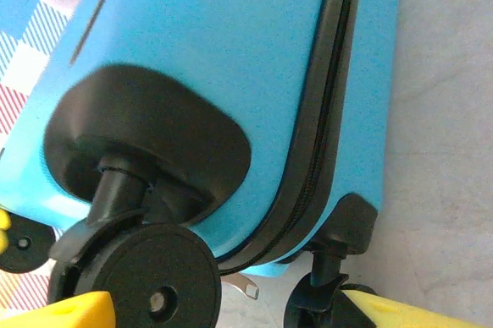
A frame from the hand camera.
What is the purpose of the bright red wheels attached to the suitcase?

The wheels are black rather than red, and they allow the suitcase to be rolled along.

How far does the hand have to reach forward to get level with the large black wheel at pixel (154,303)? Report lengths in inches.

0.6 inches

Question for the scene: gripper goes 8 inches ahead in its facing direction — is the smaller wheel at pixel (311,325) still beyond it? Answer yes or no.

no

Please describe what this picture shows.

The picture shows a close-up of a blue suitcase with black wheels and a black zipper strip, with a plain grey surface on one side, checkered fabric on the other, and yellow gripper tips at the lower edge.

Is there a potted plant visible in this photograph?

No, there is no potted plant visible in the photograph.

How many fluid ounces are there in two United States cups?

There are 16 United States fluid ounces in two United States cups.

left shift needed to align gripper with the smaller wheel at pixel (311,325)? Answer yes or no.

no

